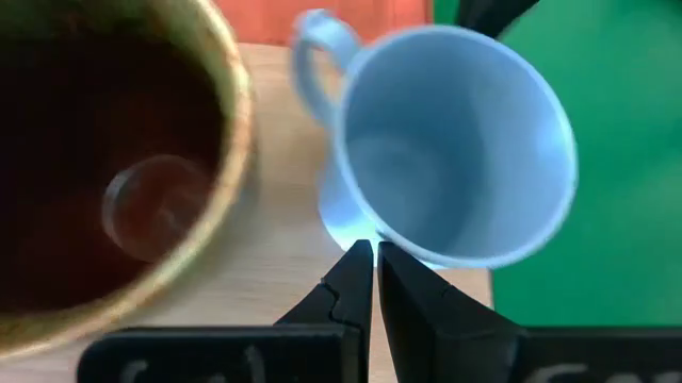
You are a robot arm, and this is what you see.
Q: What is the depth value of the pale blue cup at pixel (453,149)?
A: approx. 0.173 m
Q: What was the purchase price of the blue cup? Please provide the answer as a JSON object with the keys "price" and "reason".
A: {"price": null, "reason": "The price of the cup cannot be determined from a photo."}
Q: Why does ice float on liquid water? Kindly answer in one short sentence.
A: Ice floats because it is less dense than liquid water.
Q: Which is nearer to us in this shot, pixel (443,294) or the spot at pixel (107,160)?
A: pixel (443,294)
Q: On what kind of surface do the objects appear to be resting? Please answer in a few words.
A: A light, wood-coloured surface.
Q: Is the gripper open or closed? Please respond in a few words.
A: Closed, or very nearly so.
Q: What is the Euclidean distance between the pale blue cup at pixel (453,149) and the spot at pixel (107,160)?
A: approx. 0.174 m
